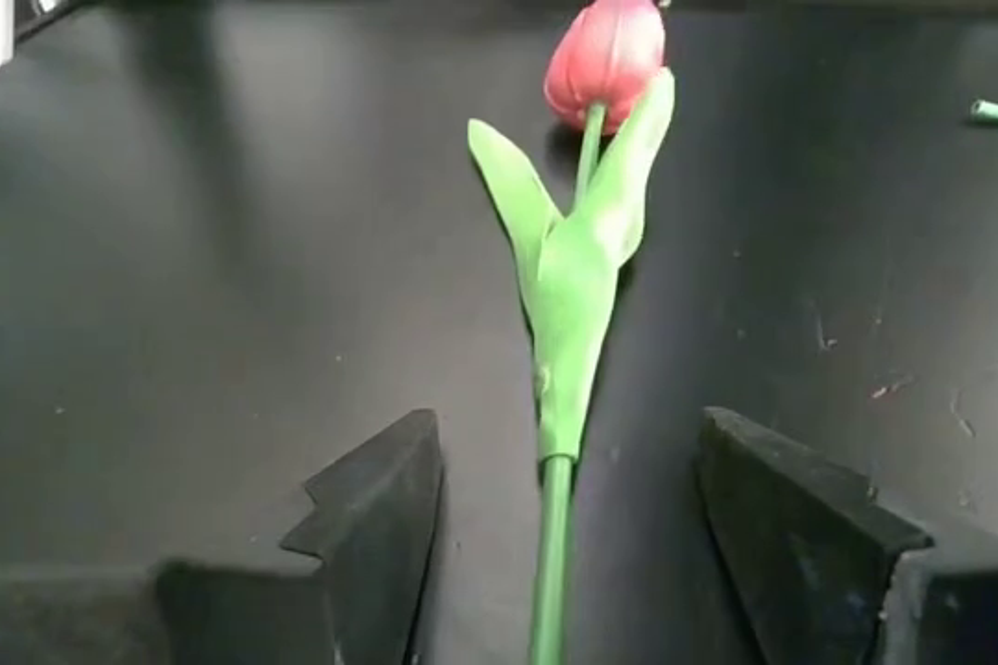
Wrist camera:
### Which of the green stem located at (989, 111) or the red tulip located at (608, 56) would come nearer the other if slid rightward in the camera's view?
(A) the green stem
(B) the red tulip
B

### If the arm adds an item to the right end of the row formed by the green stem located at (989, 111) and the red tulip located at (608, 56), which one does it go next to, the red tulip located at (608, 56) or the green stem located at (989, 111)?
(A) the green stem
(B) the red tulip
A

